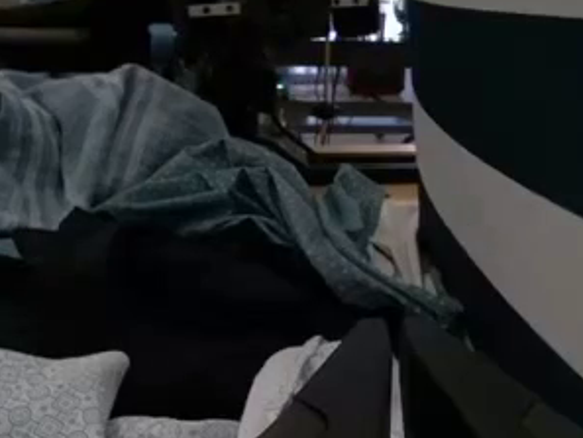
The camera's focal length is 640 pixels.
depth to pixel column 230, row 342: 30cm
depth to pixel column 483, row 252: 32cm
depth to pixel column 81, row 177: 49cm
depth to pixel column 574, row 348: 24cm
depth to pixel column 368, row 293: 39cm
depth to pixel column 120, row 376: 26cm
